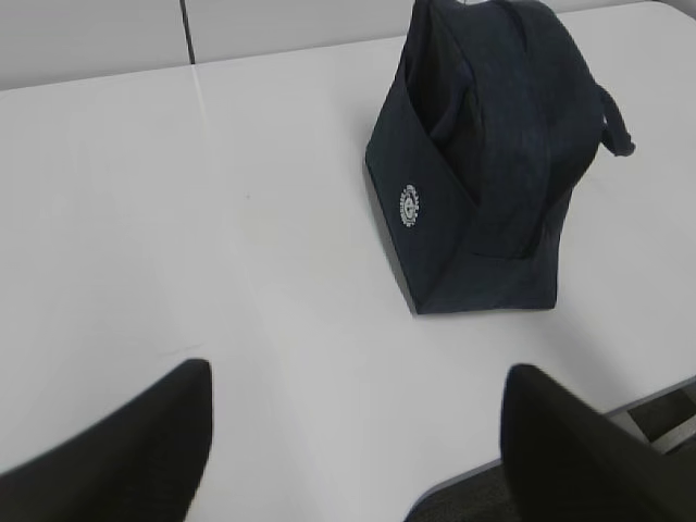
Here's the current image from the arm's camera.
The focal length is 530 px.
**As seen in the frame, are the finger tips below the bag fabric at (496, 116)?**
yes

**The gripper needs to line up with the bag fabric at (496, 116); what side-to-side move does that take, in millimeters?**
88 millimeters to the right

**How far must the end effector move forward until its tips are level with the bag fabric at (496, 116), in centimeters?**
approx. 24.2 centimeters

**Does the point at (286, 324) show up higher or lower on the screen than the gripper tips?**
higher

